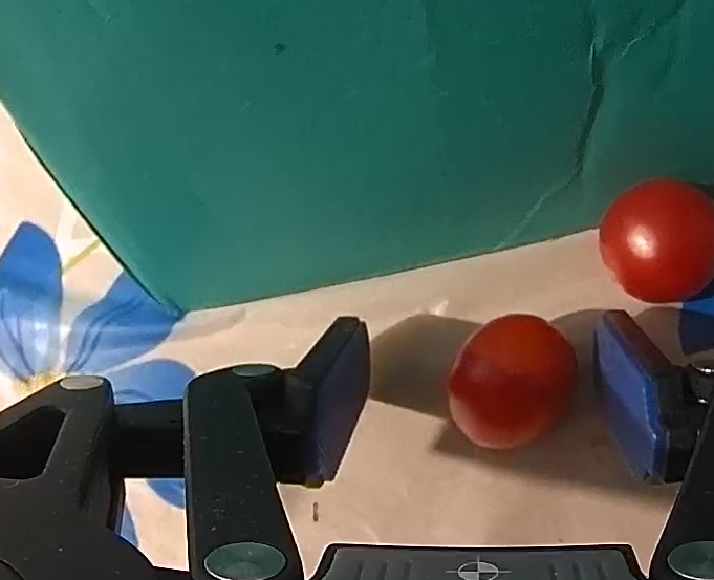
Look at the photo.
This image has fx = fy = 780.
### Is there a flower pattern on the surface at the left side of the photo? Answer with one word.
Yes

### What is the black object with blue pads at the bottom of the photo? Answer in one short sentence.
It is a robot gripper.

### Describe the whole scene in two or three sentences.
A black gripper with blue pads is open around a round red object that looks like a cherry tomato. A second similar red object sits to the right, near a large creased teal surface. Everything rests on a light covering with blue flowers printed on it.

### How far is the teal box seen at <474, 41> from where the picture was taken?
12.2 centimetres

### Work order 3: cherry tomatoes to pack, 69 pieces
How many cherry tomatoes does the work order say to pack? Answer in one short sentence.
The work order says to pack 69 pieces.

